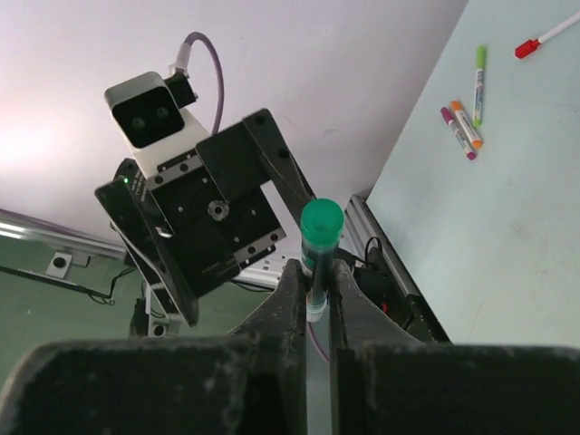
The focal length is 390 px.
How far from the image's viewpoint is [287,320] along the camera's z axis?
3.43 inches

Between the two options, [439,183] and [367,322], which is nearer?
[367,322]

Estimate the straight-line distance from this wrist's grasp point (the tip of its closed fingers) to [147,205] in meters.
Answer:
0.185

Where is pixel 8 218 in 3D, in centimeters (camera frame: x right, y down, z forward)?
(-59.5, 0.3, 87.1)

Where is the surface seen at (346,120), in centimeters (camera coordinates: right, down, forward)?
(12.3, -21.0, 83.5)

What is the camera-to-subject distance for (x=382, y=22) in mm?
742

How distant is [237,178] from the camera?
0.960 ft

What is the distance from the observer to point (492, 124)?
20.63 inches

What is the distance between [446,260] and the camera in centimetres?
54.2

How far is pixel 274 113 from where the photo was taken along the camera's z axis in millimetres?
817

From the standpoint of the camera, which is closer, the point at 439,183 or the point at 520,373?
the point at 520,373

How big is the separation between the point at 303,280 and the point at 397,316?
1.749 ft

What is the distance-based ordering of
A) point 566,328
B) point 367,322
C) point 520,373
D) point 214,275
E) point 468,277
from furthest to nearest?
1. point 468,277
2. point 566,328
3. point 214,275
4. point 367,322
5. point 520,373

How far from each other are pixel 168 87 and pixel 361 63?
0.589m

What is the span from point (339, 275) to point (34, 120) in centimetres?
86.3

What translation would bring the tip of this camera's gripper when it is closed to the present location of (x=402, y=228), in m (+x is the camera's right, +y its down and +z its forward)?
(0.188, 0.002, 0.527)

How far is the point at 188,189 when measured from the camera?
0.964ft

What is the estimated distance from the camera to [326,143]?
0.857 m

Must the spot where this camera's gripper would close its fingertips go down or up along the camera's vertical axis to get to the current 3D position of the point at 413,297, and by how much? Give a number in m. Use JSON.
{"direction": "down", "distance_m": 0.106}

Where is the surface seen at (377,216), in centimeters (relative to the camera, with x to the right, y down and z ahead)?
(17.9, -0.3, 78.5)

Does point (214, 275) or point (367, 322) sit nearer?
point (367, 322)

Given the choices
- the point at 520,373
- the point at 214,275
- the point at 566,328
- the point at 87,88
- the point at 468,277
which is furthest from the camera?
the point at 87,88

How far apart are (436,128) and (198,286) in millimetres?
532

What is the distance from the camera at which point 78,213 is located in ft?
2.929

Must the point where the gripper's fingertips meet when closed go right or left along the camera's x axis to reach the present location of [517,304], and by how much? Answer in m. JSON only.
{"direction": "right", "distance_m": 0.239}

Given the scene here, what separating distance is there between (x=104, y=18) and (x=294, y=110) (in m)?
0.373

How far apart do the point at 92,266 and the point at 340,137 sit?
2.144 ft
